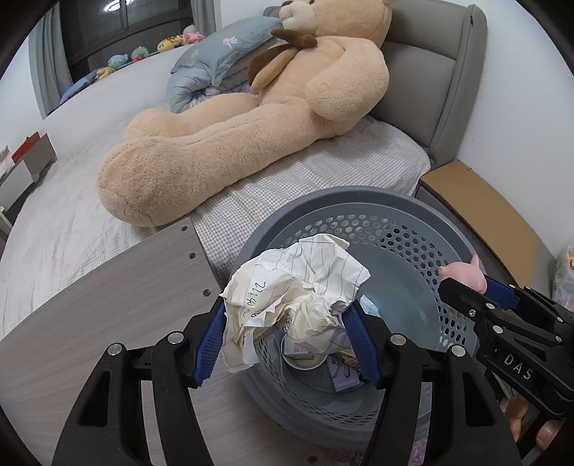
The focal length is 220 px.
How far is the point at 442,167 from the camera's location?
609 millimetres

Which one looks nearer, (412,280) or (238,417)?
(238,417)

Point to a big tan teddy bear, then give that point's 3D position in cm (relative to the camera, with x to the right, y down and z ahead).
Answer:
(251, 125), at (-7.6, -24.3, 42.0)

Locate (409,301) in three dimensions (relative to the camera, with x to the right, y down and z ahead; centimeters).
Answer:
(18.4, 9.3, 28.6)

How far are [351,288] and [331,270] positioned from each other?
0.013 meters

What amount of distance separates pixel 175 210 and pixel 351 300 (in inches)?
13.66

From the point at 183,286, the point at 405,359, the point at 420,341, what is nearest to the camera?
the point at 405,359

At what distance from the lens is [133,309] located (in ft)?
0.605

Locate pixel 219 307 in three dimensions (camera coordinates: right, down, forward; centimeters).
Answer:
(-3.3, 3.2, 9.9)

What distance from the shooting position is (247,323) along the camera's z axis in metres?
0.094

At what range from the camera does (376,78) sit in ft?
1.205

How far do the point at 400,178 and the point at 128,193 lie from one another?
61.3 centimetres

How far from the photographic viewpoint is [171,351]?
6.4 centimetres

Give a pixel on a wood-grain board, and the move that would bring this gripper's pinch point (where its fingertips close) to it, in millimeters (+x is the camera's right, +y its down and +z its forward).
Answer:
[108,305], offset (-208, 41, 54)

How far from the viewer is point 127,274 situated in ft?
0.692

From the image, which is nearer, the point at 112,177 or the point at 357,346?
the point at 357,346

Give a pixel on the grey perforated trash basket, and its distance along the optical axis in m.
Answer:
(395, 229), 0.262 m

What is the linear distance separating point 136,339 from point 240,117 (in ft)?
1.527

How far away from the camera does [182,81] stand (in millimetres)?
703

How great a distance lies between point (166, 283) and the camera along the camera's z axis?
0.206m

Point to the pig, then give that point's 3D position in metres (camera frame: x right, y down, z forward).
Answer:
[465,274], at (0.130, 0.025, 0.121)
